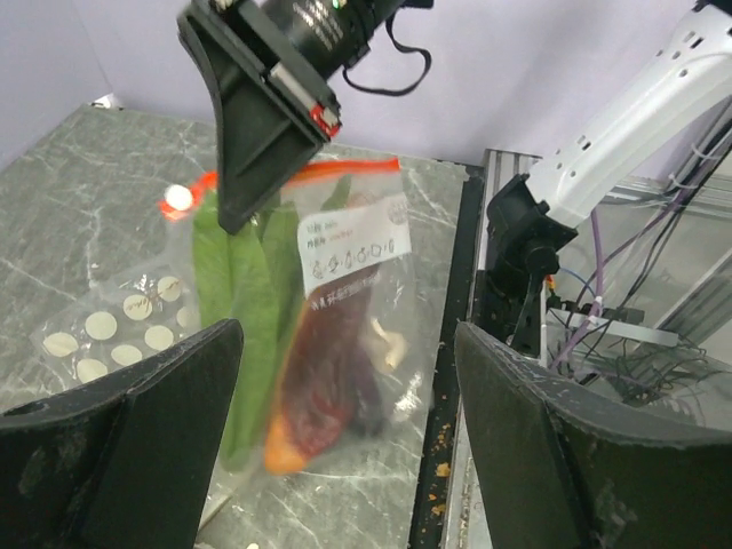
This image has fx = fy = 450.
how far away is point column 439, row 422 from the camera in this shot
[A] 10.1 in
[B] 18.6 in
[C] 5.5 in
B

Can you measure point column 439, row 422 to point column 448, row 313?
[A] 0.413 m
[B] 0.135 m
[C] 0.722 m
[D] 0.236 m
B

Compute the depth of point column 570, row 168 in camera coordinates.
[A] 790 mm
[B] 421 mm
B

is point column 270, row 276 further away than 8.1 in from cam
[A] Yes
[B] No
A

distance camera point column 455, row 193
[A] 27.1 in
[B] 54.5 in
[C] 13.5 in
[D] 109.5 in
A

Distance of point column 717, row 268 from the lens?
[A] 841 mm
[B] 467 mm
A

